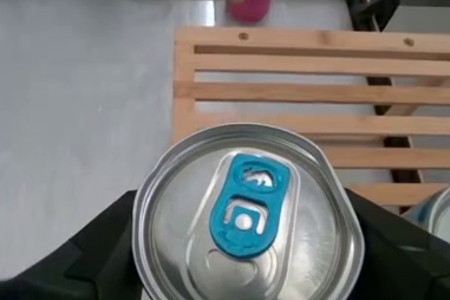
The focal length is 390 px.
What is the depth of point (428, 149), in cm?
27.7
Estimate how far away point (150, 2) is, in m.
0.56
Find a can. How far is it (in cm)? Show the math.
Pixel: (249, 237)
Edges: (145, 288), (342, 189)
Size in the image = √((342 − 145)² + (288 − 189)²) = 220 px
Real size ≈ 5.0 cm
Depth = focal length × real size ÷ size in the image = 390 × 5.0 ÷ 220 = 8.9 cm
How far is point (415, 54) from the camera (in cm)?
32.0
